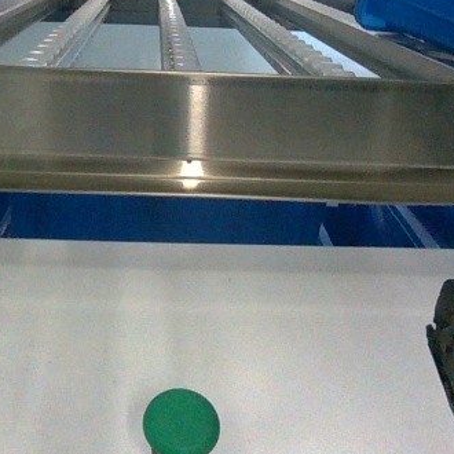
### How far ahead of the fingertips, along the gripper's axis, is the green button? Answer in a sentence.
Counting only the direction the gripper points, the green button is ahead of the jaw tips by 92 mm.

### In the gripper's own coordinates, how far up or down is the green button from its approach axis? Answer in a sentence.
Seen from the wrist camera, the green button sits off the gripper axis vertically, at 174 mm down.

